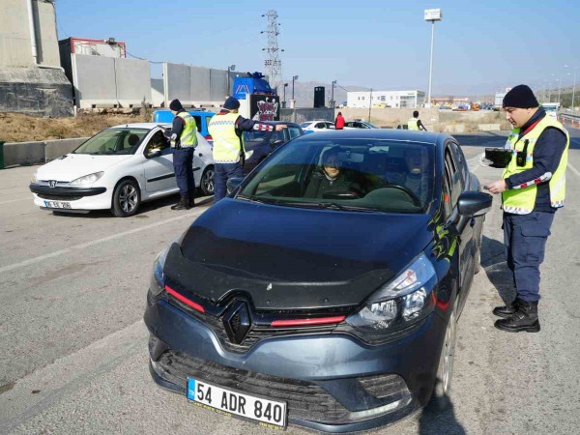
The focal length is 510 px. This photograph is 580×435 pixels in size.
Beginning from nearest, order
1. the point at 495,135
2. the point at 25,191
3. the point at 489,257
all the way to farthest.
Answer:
the point at 489,257 < the point at 25,191 < the point at 495,135

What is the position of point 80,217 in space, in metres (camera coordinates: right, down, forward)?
(-3.51, 0.01, 8.51)

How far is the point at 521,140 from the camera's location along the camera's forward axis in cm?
405

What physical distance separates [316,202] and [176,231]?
4.39m

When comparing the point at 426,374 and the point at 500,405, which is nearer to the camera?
the point at 426,374

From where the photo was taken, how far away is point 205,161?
10.4 metres

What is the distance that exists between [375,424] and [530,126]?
9.26 ft

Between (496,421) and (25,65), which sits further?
(25,65)

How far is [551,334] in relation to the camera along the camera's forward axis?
4.07 m

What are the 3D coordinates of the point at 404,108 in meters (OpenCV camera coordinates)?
(14.52, -13.79, 64.35)

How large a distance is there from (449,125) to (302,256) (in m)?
55.3

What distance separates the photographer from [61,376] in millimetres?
3403

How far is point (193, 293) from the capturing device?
2604 mm

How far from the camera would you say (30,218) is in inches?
330

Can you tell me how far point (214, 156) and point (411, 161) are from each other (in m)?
5.17

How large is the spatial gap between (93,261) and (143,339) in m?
2.44

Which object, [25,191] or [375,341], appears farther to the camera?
[25,191]

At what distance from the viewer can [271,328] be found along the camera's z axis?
2.37 m

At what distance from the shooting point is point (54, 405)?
3.05 m

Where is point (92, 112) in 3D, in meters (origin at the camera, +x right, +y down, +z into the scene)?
(-10.97, -5.82, 28.18)

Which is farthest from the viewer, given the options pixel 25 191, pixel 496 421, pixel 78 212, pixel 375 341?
pixel 25 191

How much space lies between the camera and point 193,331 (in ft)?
8.24

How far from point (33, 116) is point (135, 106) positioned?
6.84m
